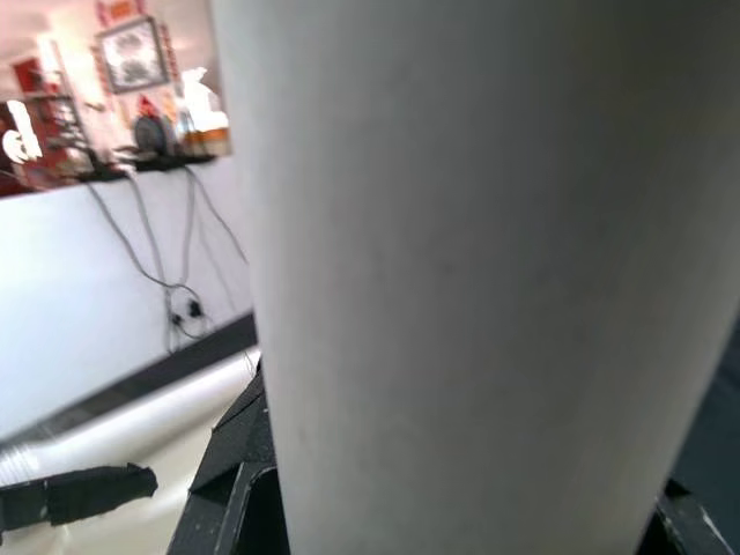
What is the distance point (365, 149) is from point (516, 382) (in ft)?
0.090

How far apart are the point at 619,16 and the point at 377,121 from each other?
0.021 m

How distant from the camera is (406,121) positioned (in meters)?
0.040

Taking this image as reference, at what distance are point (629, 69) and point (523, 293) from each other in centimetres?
2.0

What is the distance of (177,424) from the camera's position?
35.7 centimetres

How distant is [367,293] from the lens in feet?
0.153

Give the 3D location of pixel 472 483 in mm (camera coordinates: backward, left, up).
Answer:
(-53, -12, -24)

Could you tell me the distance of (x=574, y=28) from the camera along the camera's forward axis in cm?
3.7

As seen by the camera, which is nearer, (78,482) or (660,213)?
(660,213)

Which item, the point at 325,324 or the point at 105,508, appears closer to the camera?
the point at 325,324

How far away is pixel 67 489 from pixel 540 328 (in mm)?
275

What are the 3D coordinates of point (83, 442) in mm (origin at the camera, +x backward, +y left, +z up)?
(-319, 197, -116)

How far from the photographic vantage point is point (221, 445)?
73 mm

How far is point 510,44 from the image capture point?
0.038 m

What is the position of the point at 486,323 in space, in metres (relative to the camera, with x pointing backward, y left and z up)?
(-0.045, -0.011, -0.005)

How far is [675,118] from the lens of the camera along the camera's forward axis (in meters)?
0.039

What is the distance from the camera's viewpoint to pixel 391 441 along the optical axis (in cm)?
5.2

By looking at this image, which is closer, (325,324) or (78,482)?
(325,324)

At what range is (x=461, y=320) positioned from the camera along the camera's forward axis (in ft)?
0.148

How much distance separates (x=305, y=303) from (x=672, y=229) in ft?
0.119

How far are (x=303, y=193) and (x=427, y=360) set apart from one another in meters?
0.021
